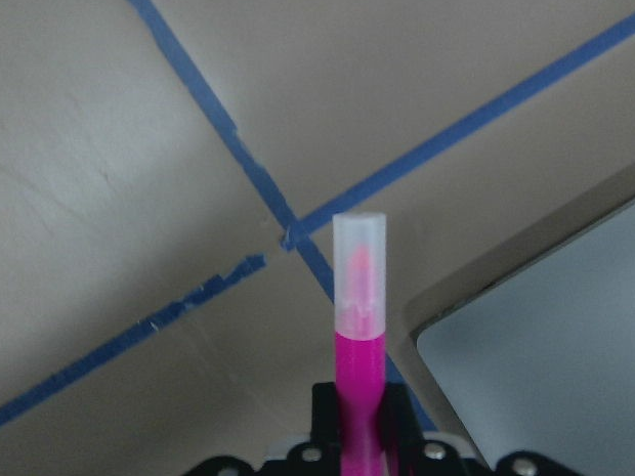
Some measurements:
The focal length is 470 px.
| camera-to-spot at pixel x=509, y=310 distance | 25.8 cm. |
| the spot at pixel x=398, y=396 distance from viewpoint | 14.2 cm. |
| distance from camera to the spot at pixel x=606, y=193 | 25.8 cm. |
